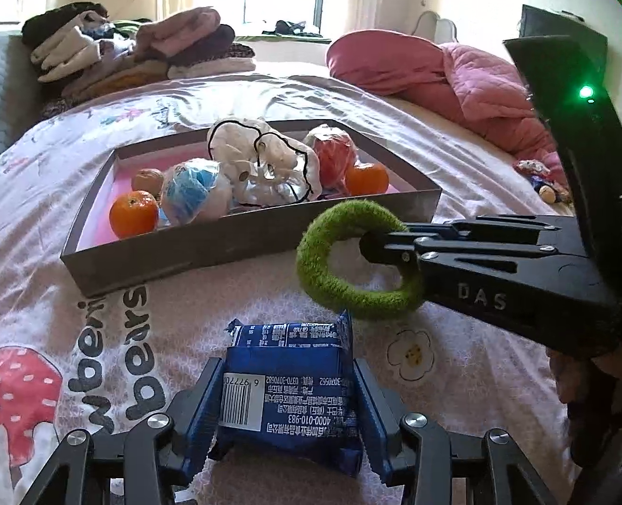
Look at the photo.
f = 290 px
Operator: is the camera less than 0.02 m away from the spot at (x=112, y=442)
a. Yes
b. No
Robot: b
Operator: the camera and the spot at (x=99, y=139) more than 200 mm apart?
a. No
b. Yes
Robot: b
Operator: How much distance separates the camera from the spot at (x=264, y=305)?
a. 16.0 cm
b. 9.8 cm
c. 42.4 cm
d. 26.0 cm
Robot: a
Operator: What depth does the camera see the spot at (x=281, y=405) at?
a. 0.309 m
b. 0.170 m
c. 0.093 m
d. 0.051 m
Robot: c
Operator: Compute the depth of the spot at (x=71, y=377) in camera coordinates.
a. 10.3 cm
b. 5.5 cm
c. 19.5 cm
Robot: a
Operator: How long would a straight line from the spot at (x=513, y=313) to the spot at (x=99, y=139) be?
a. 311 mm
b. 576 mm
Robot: b
